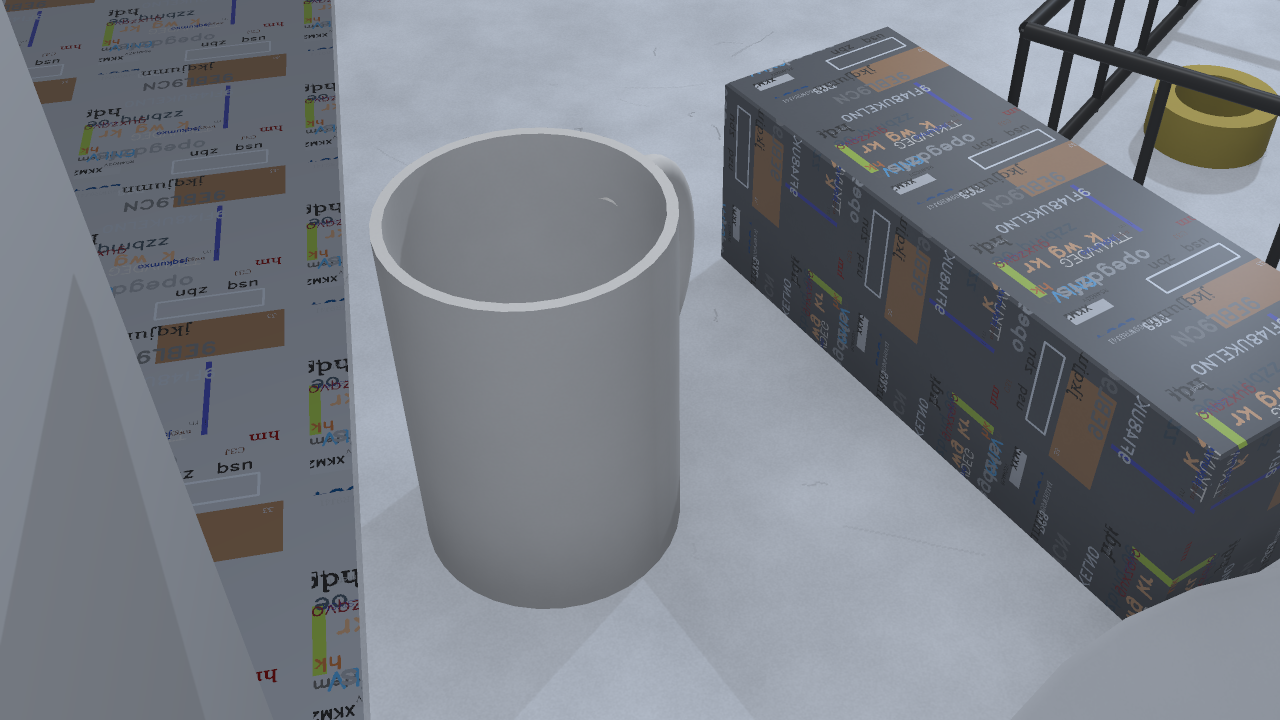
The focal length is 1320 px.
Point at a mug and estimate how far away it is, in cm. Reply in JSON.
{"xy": [540, 382], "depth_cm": 31.4}
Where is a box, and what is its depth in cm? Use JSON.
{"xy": [1018, 311], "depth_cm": 35.3}
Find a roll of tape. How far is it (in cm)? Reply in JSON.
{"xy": [1211, 132], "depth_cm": 51.4}
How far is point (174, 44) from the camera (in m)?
2.139
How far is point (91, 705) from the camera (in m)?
0.622
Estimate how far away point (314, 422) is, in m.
1.492
